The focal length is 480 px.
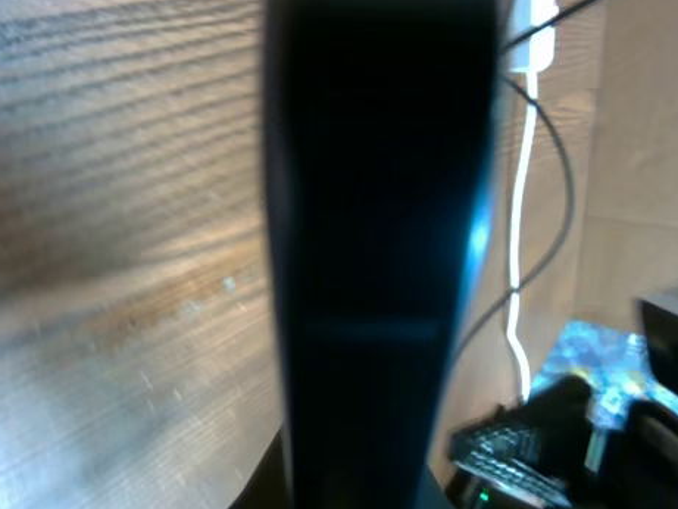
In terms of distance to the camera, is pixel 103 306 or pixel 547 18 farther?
pixel 547 18

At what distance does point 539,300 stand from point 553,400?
1.631ft

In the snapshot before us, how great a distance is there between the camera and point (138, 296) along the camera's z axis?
0.184 meters

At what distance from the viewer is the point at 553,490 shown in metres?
0.245

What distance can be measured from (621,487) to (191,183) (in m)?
0.245

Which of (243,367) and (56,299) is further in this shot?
(243,367)

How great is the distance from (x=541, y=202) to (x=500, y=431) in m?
0.456

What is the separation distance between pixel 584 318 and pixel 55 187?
3.276 feet

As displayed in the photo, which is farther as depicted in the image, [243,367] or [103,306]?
[243,367]

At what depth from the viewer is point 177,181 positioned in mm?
189

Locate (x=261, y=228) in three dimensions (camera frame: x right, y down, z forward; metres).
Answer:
(-0.038, -0.012, 0.230)

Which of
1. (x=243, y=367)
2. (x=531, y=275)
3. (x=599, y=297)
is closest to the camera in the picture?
(x=243, y=367)

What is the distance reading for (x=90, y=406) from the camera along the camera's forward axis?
17.5 cm

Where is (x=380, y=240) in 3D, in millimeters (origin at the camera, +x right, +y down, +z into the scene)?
(4, -1, 46)

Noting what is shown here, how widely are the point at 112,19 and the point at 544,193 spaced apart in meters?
0.577

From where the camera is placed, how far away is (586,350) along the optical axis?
964mm

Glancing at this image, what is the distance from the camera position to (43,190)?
15.1cm

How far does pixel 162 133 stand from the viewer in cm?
18.1

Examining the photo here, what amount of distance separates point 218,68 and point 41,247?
0.098 meters

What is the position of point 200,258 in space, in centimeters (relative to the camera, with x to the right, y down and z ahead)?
(-5.9, 0.2, 20.4)

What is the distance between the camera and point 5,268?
0.478 ft

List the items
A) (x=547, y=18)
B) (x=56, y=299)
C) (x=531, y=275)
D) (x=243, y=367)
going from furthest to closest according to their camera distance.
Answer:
(x=531, y=275), (x=547, y=18), (x=243, y=367), (x=56, y=299)

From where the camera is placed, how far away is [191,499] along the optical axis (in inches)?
8.81
